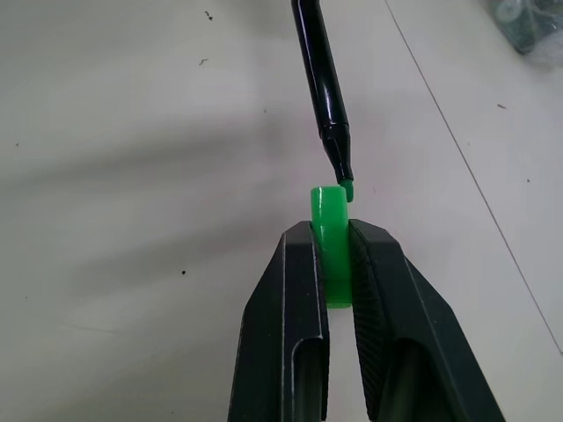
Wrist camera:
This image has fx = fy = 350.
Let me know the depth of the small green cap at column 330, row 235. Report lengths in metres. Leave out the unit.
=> 0.094
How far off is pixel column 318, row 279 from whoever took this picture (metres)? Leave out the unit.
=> 0.069
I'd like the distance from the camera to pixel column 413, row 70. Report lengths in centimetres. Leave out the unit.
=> 26.8
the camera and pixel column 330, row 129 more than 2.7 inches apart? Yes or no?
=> yes
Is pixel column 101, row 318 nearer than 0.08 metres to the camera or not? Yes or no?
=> no
